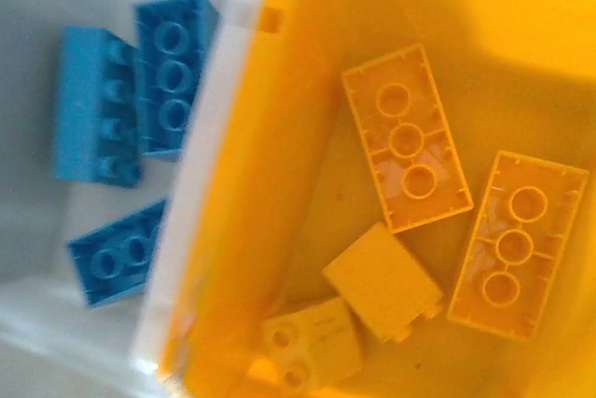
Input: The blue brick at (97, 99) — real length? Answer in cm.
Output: About 6.3 centimetres.
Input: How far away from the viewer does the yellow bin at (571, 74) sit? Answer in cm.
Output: Looks like 15.1 centimetres.
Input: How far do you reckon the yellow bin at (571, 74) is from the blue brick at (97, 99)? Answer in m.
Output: Around 0.182 metres, point to point.
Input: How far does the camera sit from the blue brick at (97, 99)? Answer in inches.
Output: 7.4 inches.
